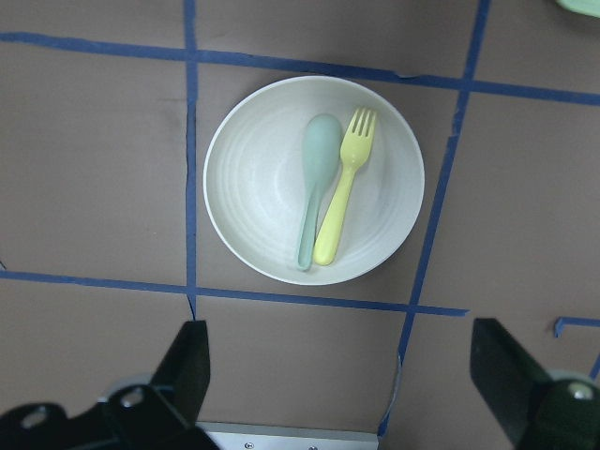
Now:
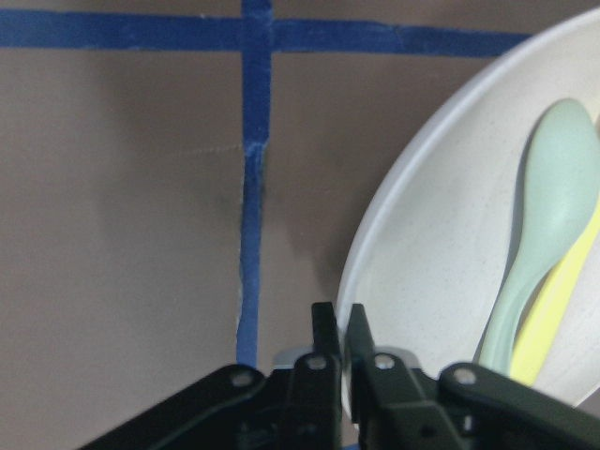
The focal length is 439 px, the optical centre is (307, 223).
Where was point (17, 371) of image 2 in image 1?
[94, 186]
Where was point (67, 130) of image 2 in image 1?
[123, 85]
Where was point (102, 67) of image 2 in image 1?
[136, 62]
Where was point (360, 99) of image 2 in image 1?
[241, 85]
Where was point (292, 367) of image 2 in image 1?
on the gripper
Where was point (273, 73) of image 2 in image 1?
[201, 70]
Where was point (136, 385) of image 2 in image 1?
[140, 209]
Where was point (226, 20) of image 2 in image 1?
[181, 48]
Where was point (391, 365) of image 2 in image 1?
on the gripper
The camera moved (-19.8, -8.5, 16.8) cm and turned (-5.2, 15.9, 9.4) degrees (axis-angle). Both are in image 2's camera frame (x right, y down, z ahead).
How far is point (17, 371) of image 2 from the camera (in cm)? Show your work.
In image 1: (94, 186)
Lens distortion: small
Corrected for the turn = (94, 186) rotated by (5.2, -15.9, -9.4) degrees = (-96, 188)
Shift in y = 188 − 371 = -183 px
Pixels from centre = 188 − 223 = -35 px
Depth = (focal length × move down − pixels from centre × move ahead) ÷ shift = (439 × (-8.5) − (-35) × 16.8) ÷ (-183) = (-3731.5 − (-588)) ÷ (-183) = -3143.5 ÷ (-183) = 17.2 cm
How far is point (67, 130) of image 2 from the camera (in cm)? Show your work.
In image 1: (123, 85)
Lens distortion: small
Corrected for the turn = (123, 85) rotated by (5.2, -15.9, -9.4) degrees = (-85, 59)
Shift in x = -85 − 67 = -152 px
Pixels from centre = -85 − 307 = -392 px
Depth = (focal length × move right − pixels from centre × move ahead) ÷ shift = (439 × (-19.8) − (-392) × 16.8) ÷ (-152) = (-8692.2 − (-6585.6)) ÷ (-152) = -2106.6 ÷ (-152) = 13.9 cm
